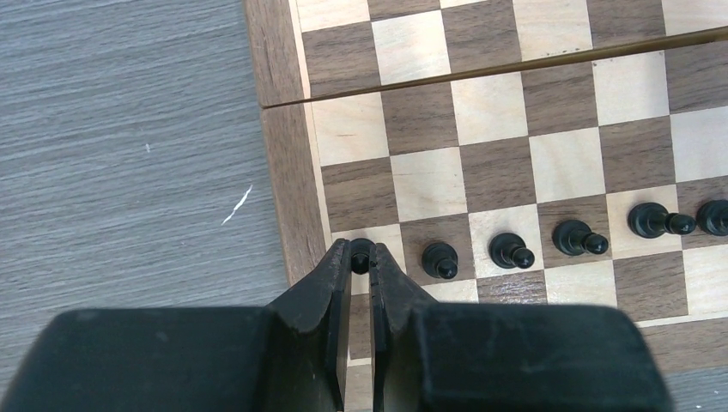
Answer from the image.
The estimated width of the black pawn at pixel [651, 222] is 12 millimetres.
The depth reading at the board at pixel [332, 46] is 161 millimetres.
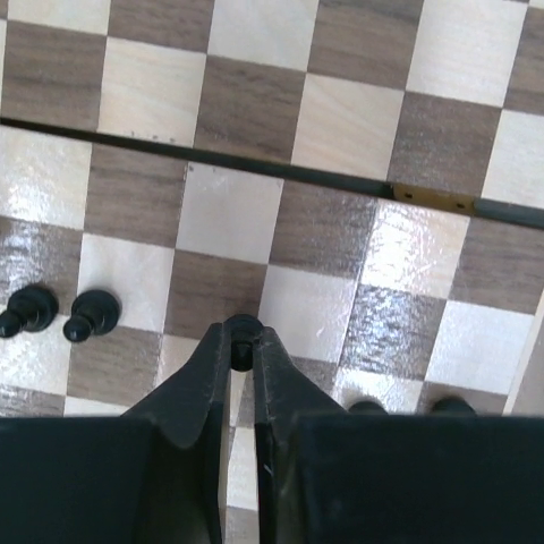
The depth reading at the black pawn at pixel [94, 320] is 151 millimetres.
